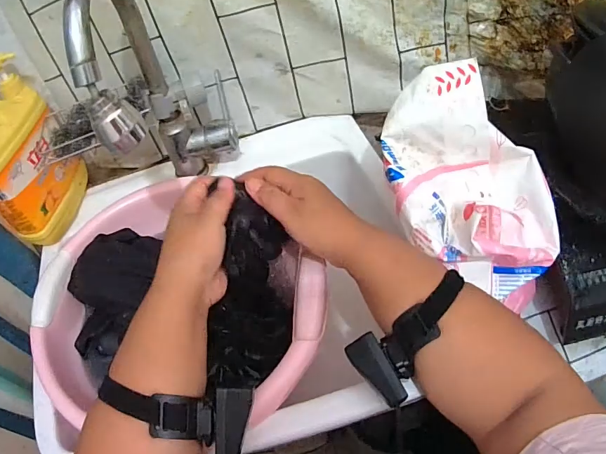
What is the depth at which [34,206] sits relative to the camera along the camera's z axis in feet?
1.575

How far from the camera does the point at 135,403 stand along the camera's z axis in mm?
295

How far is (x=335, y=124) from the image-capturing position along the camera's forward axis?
0.632 metres

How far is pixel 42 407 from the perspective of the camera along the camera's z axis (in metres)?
0.383

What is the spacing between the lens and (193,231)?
1.206 feet

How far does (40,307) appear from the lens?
446 mm

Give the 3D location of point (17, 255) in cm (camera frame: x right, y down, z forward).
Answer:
(-39.1, 4.2, 50.0)

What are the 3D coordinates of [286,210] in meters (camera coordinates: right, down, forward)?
(-0.015, -0.015, 0.395)

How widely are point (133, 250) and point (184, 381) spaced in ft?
0.701

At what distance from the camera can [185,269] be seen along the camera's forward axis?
0.350 metres

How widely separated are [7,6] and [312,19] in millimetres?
394

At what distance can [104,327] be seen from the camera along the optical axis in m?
0.473

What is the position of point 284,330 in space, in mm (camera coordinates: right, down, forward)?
(-20, 113, 465)

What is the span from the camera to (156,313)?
33.1 centimetres

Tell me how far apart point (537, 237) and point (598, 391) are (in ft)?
1.561

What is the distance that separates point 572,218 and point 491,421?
0.282m

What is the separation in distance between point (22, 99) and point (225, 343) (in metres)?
0.397
